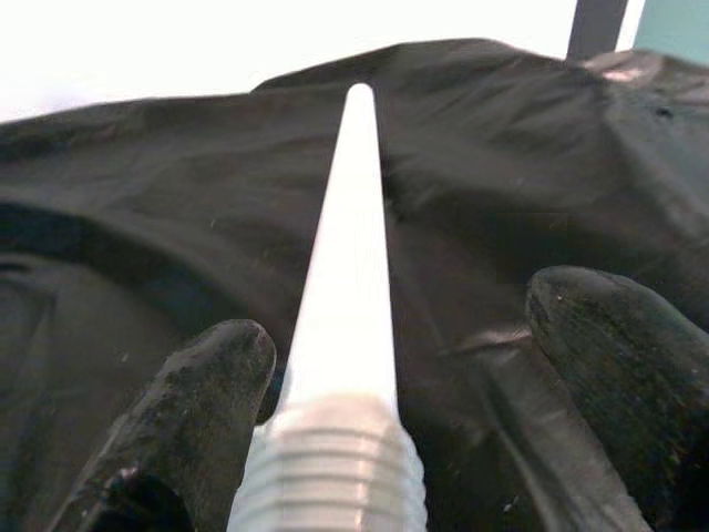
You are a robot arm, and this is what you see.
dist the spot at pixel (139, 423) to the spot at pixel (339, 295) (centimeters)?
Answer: Just about 7.4 centimeters.
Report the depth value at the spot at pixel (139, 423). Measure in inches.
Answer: I'd estimate 2.4 inches.
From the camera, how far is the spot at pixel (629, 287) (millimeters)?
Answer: About 79 millimeters from the camera.
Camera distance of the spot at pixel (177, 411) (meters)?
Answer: Around 0.064 meters.
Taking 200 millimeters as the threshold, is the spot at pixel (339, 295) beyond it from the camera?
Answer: No
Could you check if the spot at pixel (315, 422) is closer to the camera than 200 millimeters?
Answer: Yes
